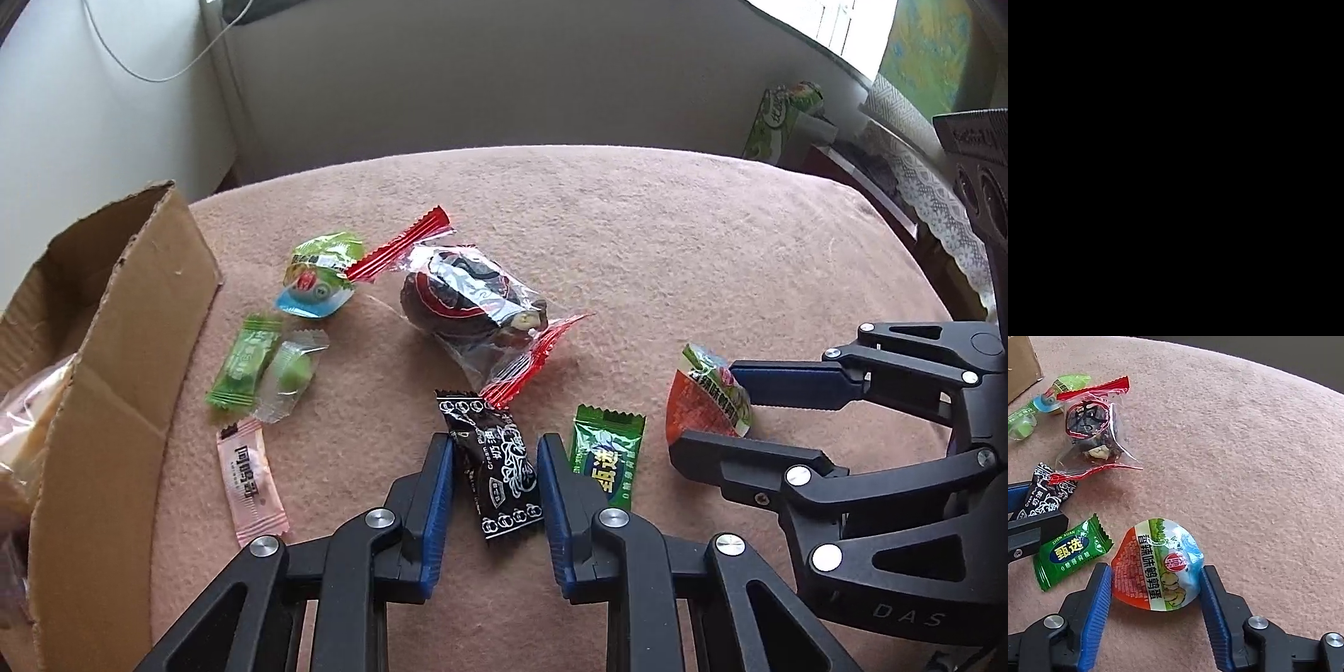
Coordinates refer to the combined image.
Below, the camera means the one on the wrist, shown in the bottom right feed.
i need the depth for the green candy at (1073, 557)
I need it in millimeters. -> about 132 millimeters
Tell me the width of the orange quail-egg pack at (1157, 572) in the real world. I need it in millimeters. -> about 40 millimeters
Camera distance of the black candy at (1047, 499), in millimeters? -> about 148 millimeters
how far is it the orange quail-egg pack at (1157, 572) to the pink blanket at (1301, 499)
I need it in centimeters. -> about 9.4 centimeters
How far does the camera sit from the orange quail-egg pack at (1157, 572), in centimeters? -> about 11.2 centimeters
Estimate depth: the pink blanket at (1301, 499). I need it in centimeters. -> about 13.8 centimeters
